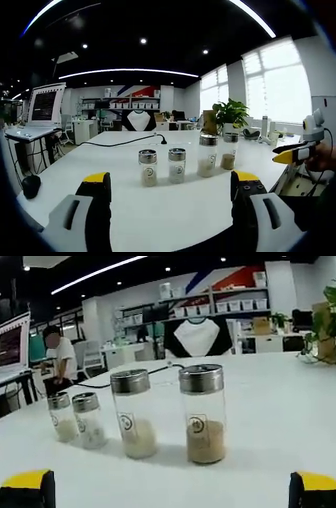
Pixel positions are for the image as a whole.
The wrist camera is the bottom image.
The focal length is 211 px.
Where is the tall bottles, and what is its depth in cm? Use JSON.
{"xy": [133, 413], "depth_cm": 27.3}
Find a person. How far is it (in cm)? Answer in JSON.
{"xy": [64, 355], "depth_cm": 229.0}
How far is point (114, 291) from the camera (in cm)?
589.5
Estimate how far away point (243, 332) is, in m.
3.272
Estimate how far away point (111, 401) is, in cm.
58.1
